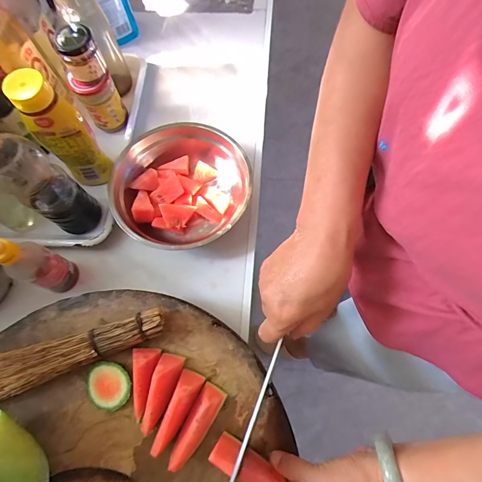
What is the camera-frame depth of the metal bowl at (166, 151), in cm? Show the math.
Edges: (108, 186), (251, 186)
Actual size parallel to the image plane ~ 24.8 cm
Size in pixels = 251 - 108 = 143 px
Focal length ~ 330 px
Distance from the camera = focal length * actual size / size in pixels = 330 * 24.8 / 143 = 57.2 cm
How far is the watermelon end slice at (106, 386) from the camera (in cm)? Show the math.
Edges: (109, 361), (109, 411)
Actual size parallel to the image plane ~ 6.3 cm
Size in pixels = 411 - 361 = 50 px
Distance from the camera = focal length * actual size / size in pixels = 330 * 6.3 / 50 = 41.6 cm
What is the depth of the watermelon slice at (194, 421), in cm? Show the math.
Edges: (217, 387), (173, 471)
Actual size parallel to the image plane ~ 11.1 cm
Size in pixels = sqrt((217 - 173)**2 + (471 - 387)**2) = 95 px
Distance from the camera = focal length * actual size / size in pixels = 330 * 11.1 / 95 = 38.6 cm
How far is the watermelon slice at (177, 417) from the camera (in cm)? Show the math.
Edges: (195, 372), (153, 457)
Actual size parallel to the image plane ~ 11.0 cm
Size in pixels = sqrt((195 - 153)**2 + (457 - 372)**2) = 95 px
Distance from the camera = focal length * actual size / size in pixels = 330 * 11.0 / 95 = 38.2 cm
